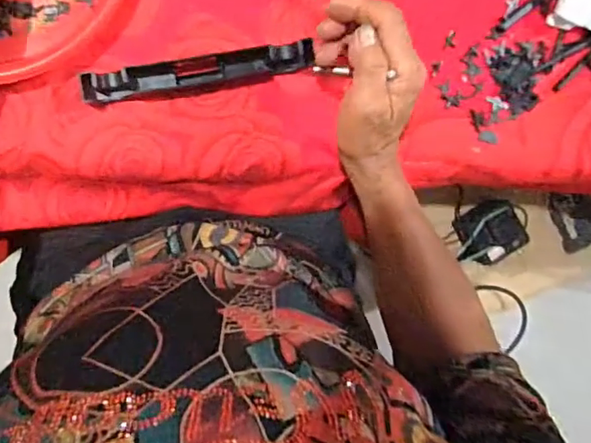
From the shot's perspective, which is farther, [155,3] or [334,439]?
[155,3]

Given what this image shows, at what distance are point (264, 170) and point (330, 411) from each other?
22.4 centimetres

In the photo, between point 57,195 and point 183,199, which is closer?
point 57,195

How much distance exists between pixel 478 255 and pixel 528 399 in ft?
1.537

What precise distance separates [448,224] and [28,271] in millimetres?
623

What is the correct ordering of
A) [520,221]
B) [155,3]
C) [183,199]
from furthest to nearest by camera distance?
[520,221] → [183,199] → [155,3]

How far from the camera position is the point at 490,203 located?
815mm

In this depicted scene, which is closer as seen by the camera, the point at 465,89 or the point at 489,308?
the point at 465,89

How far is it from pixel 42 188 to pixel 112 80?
13.1cm

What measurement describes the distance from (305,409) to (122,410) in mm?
89

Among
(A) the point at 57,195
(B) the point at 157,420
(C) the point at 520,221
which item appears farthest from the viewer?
(C) the point at 520,221

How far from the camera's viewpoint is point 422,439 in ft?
0.965

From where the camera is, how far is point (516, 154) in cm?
50.4

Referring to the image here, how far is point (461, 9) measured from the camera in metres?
0.464

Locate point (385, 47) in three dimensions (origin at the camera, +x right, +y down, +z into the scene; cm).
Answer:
(5.6, -11.4, 32.6)

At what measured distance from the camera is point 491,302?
2.946ft

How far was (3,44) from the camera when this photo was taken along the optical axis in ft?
1.165

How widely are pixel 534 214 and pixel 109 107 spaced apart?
0.694 meters

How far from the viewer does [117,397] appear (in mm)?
249

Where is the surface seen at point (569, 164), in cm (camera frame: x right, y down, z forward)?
(24.9, -6.0, 52.5)

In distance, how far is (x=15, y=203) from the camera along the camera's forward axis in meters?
0.417

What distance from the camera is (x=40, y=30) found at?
1.198ft

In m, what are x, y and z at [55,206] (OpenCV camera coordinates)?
(-0.226, -0.014, 0.441)
